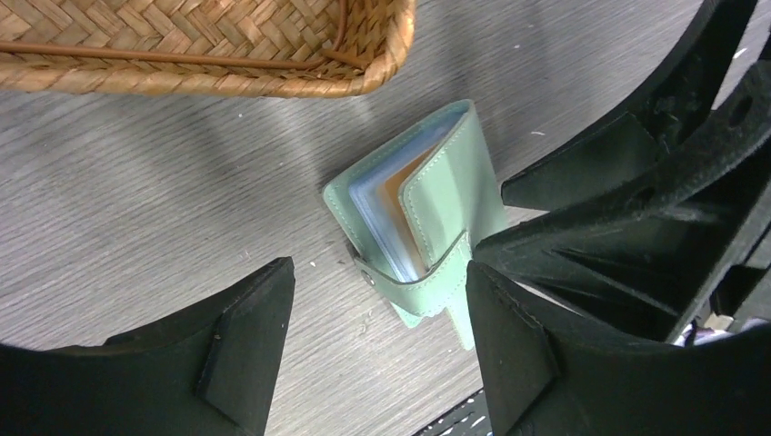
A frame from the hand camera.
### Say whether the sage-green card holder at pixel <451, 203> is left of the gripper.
No

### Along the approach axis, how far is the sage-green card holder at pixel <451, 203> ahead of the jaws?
Still 4 cm.

